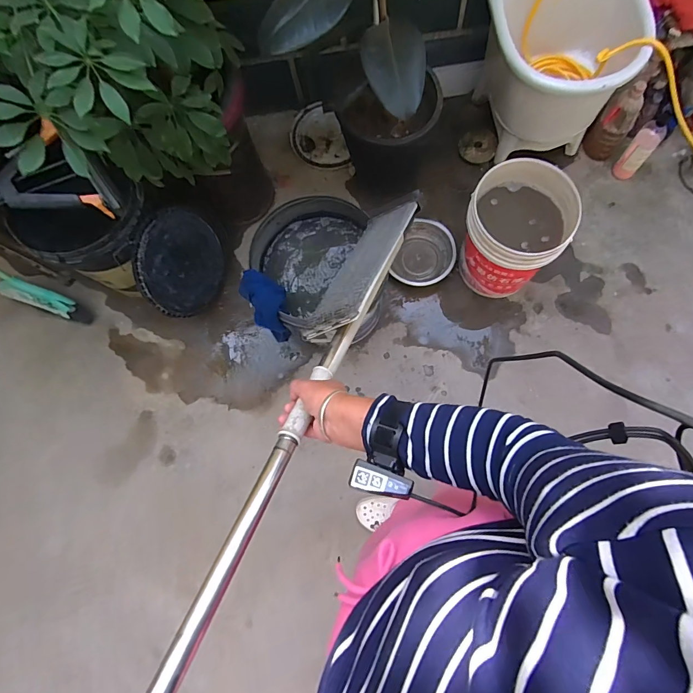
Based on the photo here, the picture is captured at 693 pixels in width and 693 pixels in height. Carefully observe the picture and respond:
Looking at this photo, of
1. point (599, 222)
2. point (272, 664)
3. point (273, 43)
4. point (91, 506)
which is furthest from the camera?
point (599, 222)

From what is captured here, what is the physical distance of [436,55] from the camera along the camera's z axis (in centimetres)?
148.1

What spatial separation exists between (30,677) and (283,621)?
788 millimetres

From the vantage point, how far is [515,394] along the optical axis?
1375 millimetres

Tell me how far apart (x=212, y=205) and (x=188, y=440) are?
32.16 inches

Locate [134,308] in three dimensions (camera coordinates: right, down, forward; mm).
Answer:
(-777, -137, 1569)

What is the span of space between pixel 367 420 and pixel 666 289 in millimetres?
1533

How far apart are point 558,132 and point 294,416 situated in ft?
4.927

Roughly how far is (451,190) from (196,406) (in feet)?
4.281

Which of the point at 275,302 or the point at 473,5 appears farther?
the point at 473,5

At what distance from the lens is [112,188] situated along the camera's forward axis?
3.951 ft

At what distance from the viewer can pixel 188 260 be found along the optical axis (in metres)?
1.382

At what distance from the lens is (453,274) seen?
4.714 ft

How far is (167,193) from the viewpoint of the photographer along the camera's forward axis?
1266mm

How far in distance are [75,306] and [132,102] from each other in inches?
36.19

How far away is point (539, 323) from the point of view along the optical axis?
4.505 ft

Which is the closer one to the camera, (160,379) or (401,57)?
(401,57)

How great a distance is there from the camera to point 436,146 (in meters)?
1.552

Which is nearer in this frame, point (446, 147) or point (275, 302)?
point (275, 302)

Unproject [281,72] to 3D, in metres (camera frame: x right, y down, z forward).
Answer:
(-0.230, -1.040, 1.560)

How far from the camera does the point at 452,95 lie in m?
1.574

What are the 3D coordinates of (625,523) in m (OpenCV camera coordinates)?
(0.134, 0.085, 0.170)

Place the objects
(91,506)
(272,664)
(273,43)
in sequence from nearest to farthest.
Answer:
(273,43)
(272,664)
(91,506)
